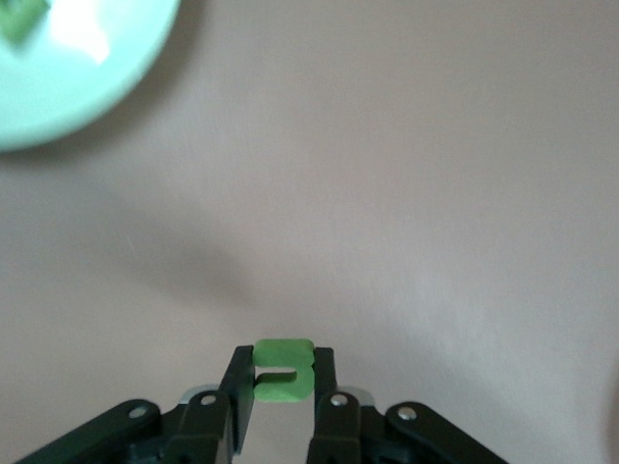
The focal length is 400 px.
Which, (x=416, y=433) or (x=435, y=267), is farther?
(x=435, y=267)

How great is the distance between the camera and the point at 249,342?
23.1 centimetres

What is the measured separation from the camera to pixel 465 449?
0.311ft

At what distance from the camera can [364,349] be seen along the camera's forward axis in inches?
9.51

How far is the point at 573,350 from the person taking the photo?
262mm

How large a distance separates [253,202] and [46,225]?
0.11m

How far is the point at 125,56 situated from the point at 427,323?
224 millimetres

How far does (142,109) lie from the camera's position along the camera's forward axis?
0.21 metres

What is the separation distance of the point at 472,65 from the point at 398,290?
142 mm

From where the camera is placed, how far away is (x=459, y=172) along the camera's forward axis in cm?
24.0

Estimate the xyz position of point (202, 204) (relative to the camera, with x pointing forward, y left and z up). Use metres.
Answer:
(0.221, 0.060, 0.015)

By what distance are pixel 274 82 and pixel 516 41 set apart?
149mm

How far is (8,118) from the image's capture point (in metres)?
0.19

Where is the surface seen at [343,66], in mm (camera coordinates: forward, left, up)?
(225, -19, 94)

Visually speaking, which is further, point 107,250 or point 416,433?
point 107,250

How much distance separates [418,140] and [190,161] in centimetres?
13.3

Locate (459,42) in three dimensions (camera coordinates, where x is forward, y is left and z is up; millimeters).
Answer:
(234, -89, 112)

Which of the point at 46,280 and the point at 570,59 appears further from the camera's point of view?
the point at 570,59

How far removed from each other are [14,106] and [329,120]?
0.531 feet

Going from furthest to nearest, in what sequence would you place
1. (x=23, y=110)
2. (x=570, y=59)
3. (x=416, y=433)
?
1. (x=570, y=59)
2. (x=23, y=110)
3. (x=416, y=433)

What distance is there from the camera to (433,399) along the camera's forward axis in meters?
0.25

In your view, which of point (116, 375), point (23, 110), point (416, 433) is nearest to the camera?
point (416, 433)

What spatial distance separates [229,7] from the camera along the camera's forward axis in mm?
214
